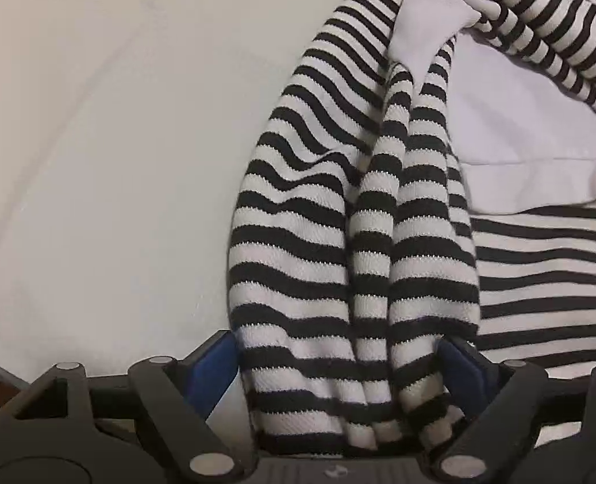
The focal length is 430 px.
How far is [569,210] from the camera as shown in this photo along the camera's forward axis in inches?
8.23

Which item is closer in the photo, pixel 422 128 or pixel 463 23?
pixel 422 128

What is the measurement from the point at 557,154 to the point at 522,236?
0.071 m

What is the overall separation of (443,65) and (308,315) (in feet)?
0.495

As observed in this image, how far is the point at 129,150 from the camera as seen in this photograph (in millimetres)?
182

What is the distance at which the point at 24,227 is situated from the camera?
161 mm

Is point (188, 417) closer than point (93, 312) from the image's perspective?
Yes

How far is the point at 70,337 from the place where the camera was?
153 mm

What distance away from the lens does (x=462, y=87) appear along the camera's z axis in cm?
22.4

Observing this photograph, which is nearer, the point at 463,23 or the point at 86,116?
the point at 86,116

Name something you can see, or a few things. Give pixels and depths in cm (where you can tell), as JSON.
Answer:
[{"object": "striped garment", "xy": [552, 277]}, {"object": "bed", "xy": [64, 112], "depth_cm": 18.1}]

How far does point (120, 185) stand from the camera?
176 millimetres

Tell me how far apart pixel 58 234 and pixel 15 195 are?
0.032 m

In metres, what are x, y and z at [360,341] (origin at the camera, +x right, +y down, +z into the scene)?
(0.023, 0.037, 0.157)

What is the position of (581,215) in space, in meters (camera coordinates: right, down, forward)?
(0.163, -0.015, 0.209)

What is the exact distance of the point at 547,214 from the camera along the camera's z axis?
8.11 inches

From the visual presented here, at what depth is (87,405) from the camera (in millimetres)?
76

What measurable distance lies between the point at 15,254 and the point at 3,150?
0.176 feet
